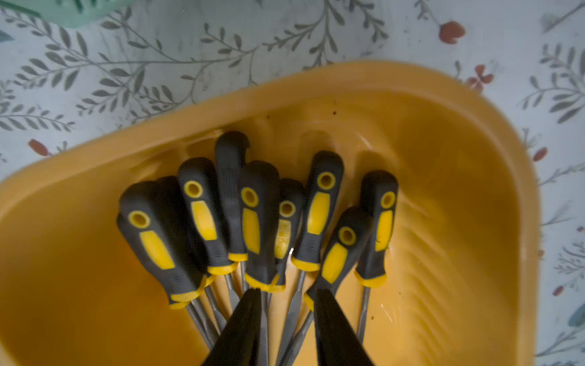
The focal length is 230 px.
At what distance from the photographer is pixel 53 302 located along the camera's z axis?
0.085 meters

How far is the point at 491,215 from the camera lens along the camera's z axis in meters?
0.069

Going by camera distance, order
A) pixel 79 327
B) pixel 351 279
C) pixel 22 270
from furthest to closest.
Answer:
1. pixel 351 279
2. pixel 79 327
3. pixel 22 270

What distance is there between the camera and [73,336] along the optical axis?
0.093 m

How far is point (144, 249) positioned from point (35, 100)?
3.59 inches

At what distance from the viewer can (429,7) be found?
10.1 centimetres

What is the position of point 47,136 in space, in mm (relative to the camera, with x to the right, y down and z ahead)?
(-128, -23, 115)

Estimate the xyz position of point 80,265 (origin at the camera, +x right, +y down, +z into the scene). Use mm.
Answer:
(-89, 32, 95)

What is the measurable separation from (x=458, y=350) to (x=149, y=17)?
0.678 feet

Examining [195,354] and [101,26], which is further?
[195,354]

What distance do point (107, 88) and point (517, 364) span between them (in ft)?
0.642

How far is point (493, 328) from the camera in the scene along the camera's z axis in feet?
0.275

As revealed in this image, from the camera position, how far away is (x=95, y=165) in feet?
0.178

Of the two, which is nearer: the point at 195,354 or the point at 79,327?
the point at 79,327

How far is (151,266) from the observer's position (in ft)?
0.357

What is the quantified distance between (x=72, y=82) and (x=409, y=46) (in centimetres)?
16.5

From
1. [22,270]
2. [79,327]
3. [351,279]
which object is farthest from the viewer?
[351,279]

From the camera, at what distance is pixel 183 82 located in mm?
109

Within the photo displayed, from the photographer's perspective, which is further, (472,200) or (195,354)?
(195,354)

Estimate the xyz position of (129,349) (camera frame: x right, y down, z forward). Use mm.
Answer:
(-81, 77, 114)

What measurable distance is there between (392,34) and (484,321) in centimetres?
11.8

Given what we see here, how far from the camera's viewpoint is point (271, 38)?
0.103 m

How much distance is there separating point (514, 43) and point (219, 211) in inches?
6.39
